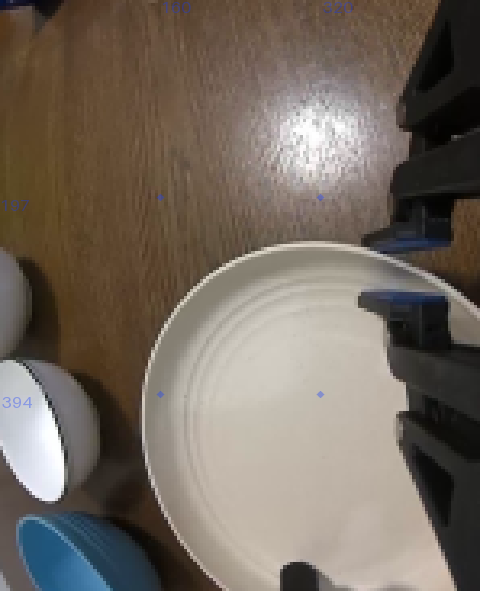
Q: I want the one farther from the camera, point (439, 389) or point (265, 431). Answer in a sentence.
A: Comparing how far point (439, 389) and point (265, 431) are from the camera, the farther is point (265, 431).
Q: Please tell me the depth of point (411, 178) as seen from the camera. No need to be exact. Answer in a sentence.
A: The z-distance from the camera to point (411, 178) is 83 mm.
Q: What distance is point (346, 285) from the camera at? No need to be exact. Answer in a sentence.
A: The depth of point (346, 285) is 163 mm.
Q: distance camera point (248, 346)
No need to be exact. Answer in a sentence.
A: From the lens, point (248, 346) is about 194 mm away.
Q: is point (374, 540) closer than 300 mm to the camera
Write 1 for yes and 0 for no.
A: 1
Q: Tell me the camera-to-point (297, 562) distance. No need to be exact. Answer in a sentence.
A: Looking through the camera, point (297, 562) is about 184 mm away.
